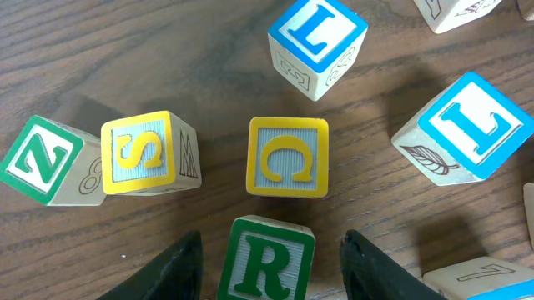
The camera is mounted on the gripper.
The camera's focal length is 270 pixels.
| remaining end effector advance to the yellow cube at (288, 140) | 22 millimeters |
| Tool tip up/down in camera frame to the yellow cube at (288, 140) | up |
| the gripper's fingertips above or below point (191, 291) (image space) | above |
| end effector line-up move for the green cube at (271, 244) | 2 millimeters to the right, then 0 millimeters up |
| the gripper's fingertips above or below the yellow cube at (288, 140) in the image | below |
